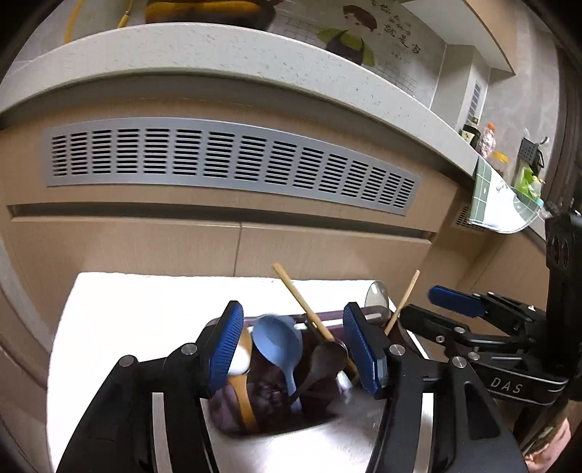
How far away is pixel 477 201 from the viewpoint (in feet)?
1.159

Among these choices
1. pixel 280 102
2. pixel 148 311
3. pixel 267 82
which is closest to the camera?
pixel 267 82

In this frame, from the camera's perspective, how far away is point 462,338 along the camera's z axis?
0.317ft

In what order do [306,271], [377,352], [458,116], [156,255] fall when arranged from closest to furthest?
1. [377,352]
2. [156,255]
3. [306,271]
4. [458,116]

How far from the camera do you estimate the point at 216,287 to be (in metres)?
0.318

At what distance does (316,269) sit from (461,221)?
16.60 inches

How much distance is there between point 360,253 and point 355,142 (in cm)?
20.7

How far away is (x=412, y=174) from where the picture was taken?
12.91 inches

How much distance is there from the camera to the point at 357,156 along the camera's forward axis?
282 millimetres

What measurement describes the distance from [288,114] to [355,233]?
22.9 cm

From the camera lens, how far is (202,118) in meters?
0.201

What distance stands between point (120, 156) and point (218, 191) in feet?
0.441

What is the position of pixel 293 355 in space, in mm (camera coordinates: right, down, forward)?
(1, 75, 142)

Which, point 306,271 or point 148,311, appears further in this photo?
point 306,271

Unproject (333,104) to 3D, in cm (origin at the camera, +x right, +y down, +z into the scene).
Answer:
(5.2, -17.3, 23.2)

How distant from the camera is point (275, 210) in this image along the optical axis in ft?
0.976

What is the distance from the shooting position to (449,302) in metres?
0.163

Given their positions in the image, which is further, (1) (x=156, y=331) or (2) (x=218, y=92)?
(1) (x=156, y=331)

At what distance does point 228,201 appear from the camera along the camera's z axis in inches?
10.59

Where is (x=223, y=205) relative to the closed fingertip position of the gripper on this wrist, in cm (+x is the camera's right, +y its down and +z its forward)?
(-8.6, -8.6, 13.9)

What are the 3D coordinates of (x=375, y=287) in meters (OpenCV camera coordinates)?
(0.168, 0.083, 0.421)

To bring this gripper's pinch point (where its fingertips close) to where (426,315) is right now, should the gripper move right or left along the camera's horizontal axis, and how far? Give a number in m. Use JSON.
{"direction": "right", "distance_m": 0.091}

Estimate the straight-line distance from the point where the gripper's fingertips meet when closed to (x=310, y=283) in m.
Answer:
0.257

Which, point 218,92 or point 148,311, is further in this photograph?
point 148,311

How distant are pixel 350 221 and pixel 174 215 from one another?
0.892 feet

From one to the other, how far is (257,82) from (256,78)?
0.021 metres

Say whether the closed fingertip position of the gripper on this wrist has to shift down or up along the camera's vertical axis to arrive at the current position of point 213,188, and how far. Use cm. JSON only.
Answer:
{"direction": "up", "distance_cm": 10.5}
